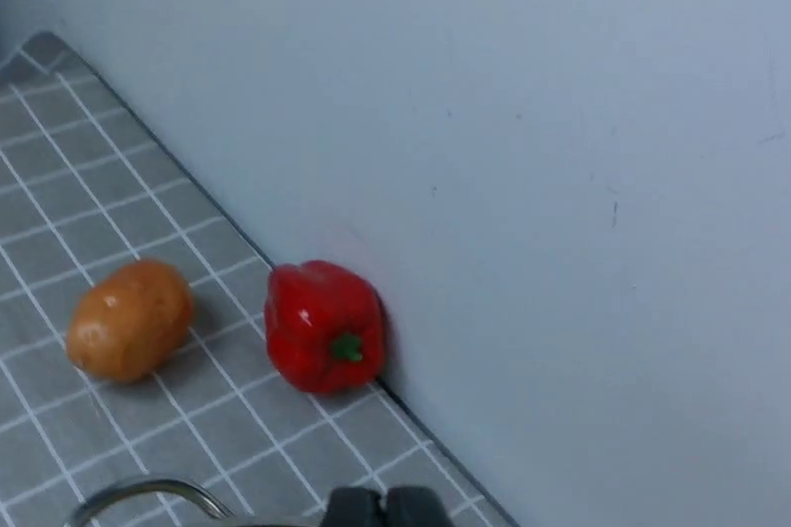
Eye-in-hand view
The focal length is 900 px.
Looking at the picture, would you say the potato is left or right of the pepper?
1: left 2: right
1: left
Considering the gripper fingers open to 10 cm, is the pepper narrow enough to fit between them?
1: Yes 2: No
1: Yes
Robot gripper fingers open to 10 cm: is the potato too wide to fit between them?
1: No 2: Yes
1: No
